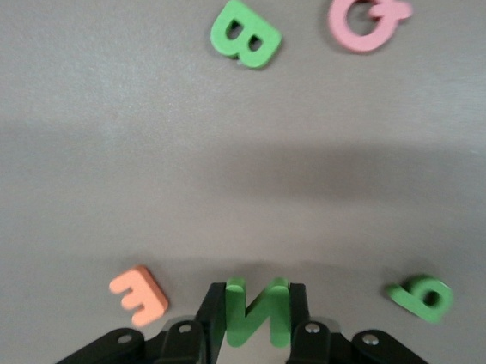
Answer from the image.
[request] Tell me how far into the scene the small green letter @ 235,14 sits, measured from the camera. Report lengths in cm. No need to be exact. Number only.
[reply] 16
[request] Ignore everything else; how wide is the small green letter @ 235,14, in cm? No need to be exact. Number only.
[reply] 3
